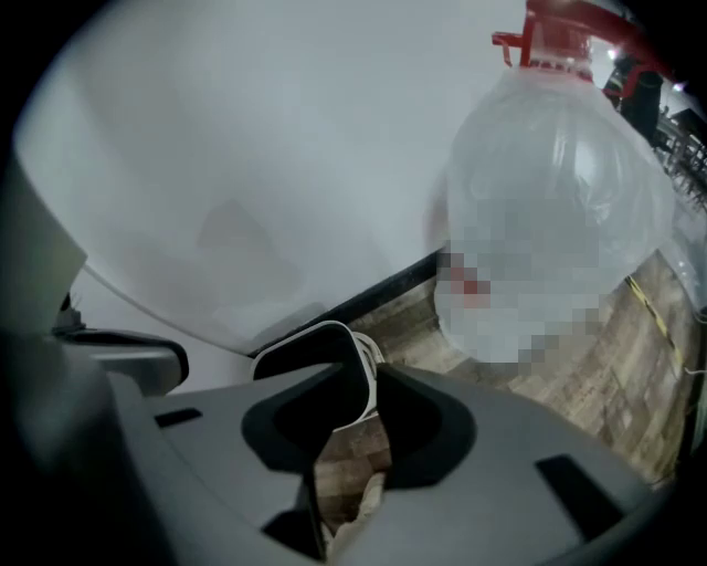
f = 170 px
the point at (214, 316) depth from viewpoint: 30.3 cm
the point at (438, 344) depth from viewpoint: 39.3 cm
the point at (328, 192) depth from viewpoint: 22.9 cm
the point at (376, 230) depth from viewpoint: 30.9 cm
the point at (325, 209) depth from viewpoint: 24.6 cm
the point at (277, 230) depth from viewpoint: 24.1 cm
